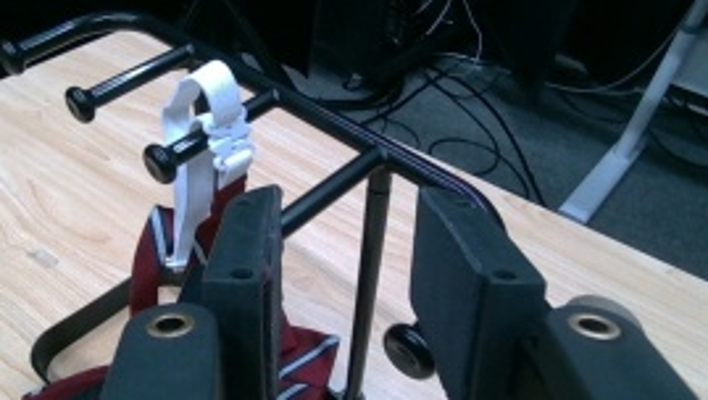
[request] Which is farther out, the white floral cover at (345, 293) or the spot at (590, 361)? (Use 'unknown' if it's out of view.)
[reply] unknown
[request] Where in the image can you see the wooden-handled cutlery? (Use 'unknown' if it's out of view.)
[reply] unknown
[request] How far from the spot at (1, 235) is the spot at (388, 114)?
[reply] About 55.4 inches.
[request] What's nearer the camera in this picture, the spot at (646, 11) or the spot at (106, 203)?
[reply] The spot at (106, 203).
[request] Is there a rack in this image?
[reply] Yes.
